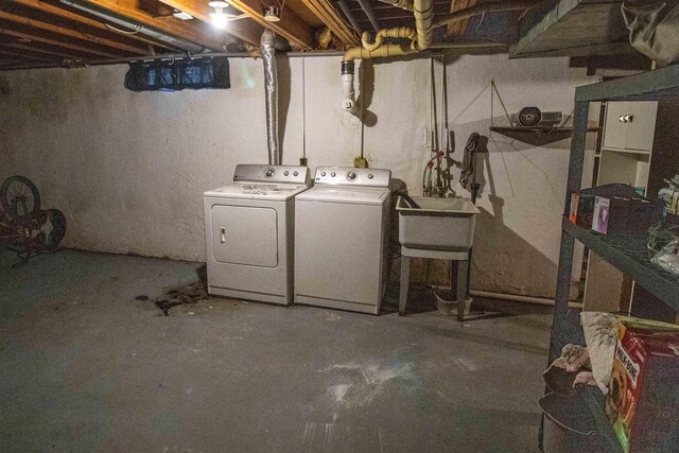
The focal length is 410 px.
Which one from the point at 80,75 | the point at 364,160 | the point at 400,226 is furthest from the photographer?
the point at 80,75

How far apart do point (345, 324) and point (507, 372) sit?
1.17 metres

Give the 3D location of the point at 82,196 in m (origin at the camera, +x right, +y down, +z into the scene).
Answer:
(-3.02, -0.35, 4.85)

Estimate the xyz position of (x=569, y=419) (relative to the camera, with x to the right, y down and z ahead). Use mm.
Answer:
(850, 715, 1529)

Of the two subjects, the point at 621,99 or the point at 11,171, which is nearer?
the point at 621,99

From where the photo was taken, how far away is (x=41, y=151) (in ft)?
16.0

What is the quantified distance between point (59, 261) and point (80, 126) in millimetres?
1518

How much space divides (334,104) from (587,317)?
2864 mm

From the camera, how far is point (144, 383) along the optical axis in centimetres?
238

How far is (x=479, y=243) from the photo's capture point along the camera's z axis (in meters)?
3.69

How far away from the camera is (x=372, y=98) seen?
370 cm

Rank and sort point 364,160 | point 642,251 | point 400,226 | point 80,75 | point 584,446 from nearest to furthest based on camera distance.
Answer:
point 642,251, point 584,446, point 400,226, point 364,160, point 80,75

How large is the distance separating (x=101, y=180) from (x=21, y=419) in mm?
3250

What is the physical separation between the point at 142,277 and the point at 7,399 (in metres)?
1.91

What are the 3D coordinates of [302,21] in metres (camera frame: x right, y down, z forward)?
(-0.31, -1.73, 3.49)

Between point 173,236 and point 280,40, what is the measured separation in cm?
238

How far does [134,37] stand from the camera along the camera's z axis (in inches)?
135

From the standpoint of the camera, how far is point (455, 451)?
188cm

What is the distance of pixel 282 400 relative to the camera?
2.24 m

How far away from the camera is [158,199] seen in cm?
455

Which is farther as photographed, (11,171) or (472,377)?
(11,171)

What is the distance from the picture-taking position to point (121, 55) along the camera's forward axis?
4258 mm

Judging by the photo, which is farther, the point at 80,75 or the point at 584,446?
the point at 80,75
